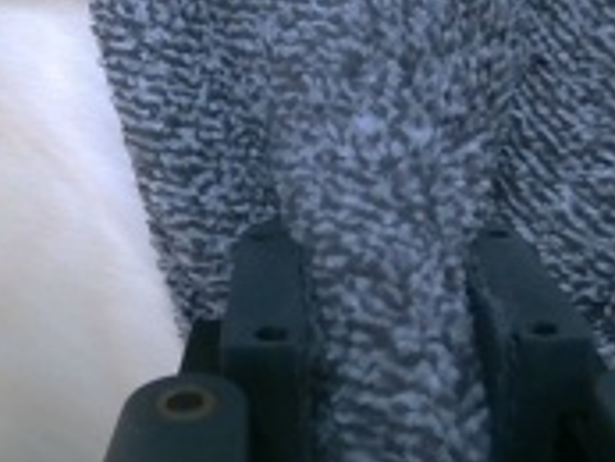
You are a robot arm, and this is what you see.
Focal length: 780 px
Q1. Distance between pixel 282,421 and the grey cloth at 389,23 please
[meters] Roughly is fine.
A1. 0.05 meters

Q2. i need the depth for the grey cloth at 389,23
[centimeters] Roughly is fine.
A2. 9 centimeters

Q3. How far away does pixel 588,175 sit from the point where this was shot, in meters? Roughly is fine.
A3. 0.10 meters

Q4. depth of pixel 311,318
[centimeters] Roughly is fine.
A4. 9 centimeters

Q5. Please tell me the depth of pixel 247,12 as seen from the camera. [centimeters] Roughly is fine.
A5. 9 centimeters

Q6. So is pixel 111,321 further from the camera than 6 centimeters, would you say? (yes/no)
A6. Yes

